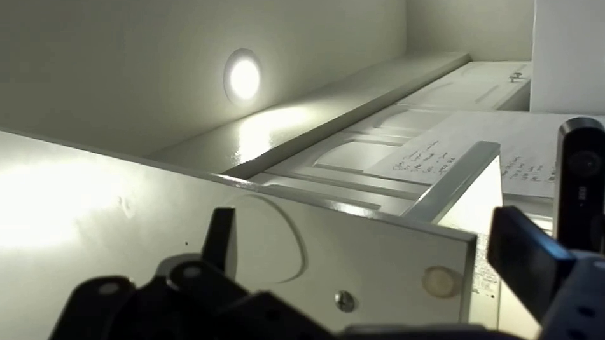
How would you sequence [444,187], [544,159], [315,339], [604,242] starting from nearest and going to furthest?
[315,339] → [604,242] → [444,187] → [544,159]

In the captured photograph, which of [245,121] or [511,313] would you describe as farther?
[245,121]

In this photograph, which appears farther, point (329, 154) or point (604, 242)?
point (329, 154)

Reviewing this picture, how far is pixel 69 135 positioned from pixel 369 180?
74.1cm

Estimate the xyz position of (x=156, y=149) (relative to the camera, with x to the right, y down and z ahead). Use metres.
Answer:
(-0.420, -0.059, 1.325)

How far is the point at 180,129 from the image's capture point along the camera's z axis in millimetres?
1370

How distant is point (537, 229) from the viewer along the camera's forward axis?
0.467 ft

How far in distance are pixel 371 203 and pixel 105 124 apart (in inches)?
27.95

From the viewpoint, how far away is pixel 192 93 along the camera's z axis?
1.37 m

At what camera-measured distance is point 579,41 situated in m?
1.30

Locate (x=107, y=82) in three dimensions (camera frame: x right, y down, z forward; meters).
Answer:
(-0.501, -0.225, 1.168)

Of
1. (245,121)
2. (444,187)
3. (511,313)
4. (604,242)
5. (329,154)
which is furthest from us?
(245,121)

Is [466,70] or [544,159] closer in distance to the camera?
[544,159]

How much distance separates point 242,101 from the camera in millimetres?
1527

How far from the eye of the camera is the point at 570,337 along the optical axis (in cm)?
8.7

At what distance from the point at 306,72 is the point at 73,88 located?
2.834 feet

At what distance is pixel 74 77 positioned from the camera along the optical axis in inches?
43.40

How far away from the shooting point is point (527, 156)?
1.09 meters

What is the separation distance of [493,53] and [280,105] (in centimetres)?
102.1

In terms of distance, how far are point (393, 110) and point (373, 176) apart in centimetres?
51.2

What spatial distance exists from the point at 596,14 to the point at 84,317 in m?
1.49

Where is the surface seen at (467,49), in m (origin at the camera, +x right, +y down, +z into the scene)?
(0.728, -0.532, 2.096)

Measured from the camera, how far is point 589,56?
4.273 feet
